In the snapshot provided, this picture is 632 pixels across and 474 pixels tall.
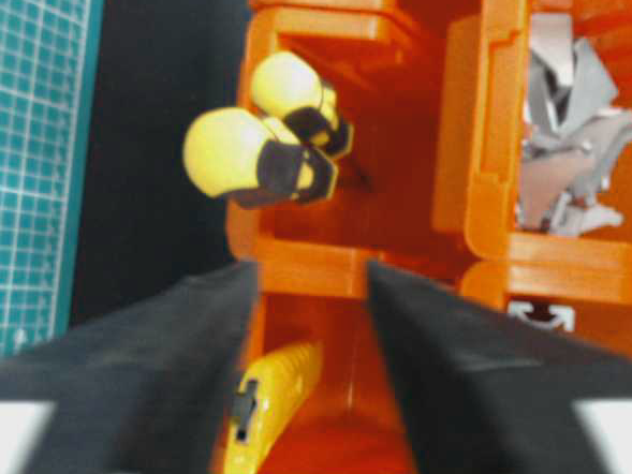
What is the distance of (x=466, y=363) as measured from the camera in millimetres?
97

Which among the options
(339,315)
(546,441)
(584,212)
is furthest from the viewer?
(339,315)

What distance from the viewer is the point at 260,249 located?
0.893ft

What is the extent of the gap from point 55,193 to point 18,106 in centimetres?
4.9

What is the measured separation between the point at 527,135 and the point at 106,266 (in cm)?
26.3

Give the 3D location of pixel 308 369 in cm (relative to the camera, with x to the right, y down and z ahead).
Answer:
(-0.3, 6.1, 31.7)

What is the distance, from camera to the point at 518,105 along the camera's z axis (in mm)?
236

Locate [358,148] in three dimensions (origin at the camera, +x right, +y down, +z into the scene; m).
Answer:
(0.025, -0.051, 0.405)

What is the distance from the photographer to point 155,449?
0.254 feet

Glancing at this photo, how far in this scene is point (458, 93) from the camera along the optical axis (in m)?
0.260

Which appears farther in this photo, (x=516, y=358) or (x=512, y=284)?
(x=512, y=284)

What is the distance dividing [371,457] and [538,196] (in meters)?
0.175

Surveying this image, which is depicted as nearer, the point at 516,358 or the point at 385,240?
the point at 516,358

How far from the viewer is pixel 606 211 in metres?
0.312

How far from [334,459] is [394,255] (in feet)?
0.382

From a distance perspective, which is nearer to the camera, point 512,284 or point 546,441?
point 546,441

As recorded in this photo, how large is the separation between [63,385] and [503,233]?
0.177 m

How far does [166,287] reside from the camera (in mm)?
454

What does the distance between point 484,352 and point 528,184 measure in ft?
0.557

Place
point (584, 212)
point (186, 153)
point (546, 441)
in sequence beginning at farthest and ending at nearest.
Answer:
point (584, 212) > point (186, 153) > point (546, 441)

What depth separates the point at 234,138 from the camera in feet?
0.680

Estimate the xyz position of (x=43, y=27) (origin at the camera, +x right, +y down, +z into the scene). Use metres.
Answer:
(-0.140, -0.108, 0.358)

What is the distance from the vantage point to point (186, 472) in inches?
3.02
